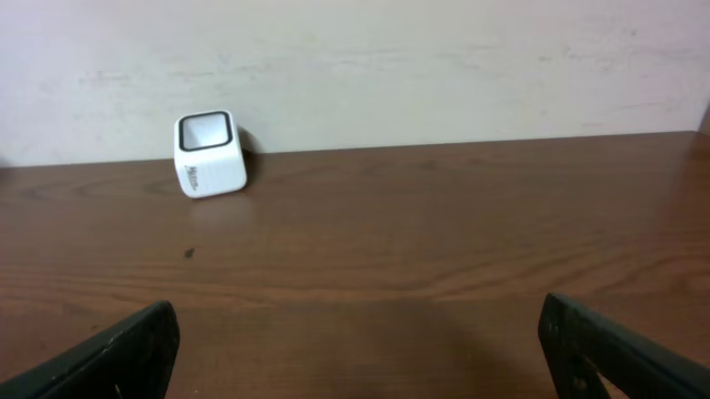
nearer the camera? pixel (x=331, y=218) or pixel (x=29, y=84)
pixel (x=331, y=218)

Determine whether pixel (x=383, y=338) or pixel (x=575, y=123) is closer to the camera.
pixel (x=383, y=338)

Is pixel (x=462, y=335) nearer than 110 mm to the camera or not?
no

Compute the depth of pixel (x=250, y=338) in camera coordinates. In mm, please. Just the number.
296

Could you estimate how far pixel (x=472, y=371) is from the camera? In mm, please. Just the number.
260

